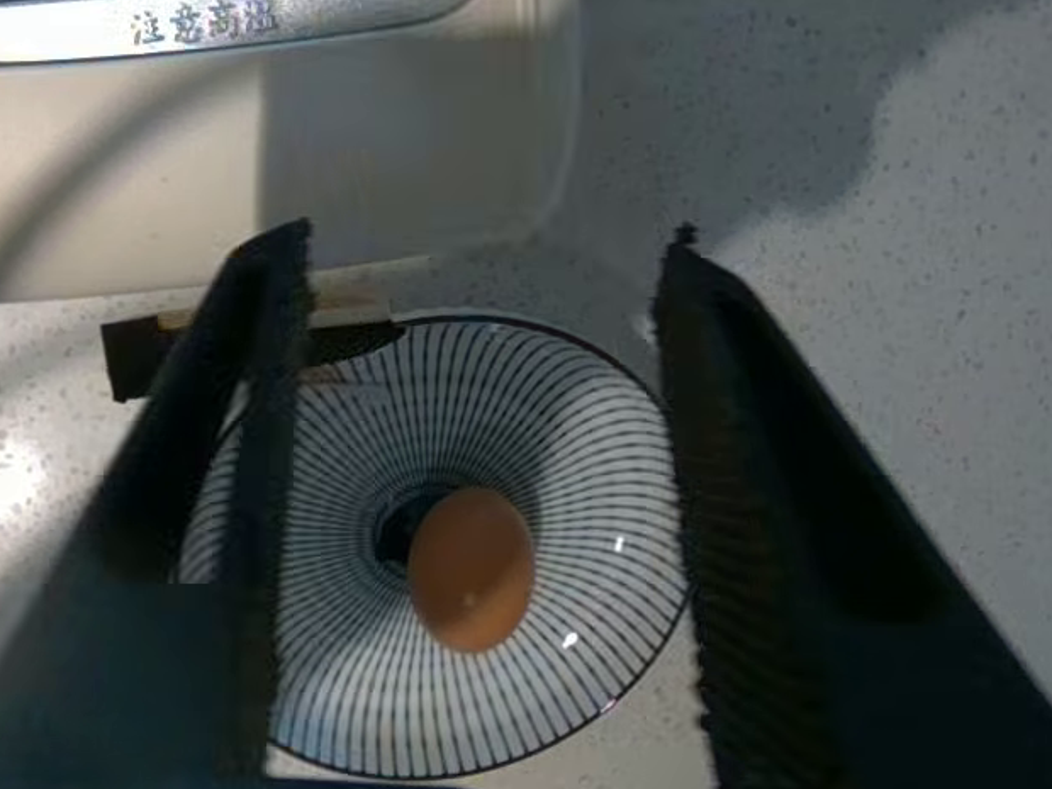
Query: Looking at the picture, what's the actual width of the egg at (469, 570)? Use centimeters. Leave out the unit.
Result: 4.0
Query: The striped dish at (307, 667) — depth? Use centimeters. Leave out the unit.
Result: 37.8
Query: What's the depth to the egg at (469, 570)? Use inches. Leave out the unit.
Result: 13.5
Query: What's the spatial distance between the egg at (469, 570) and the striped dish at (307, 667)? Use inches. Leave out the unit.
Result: 3.0
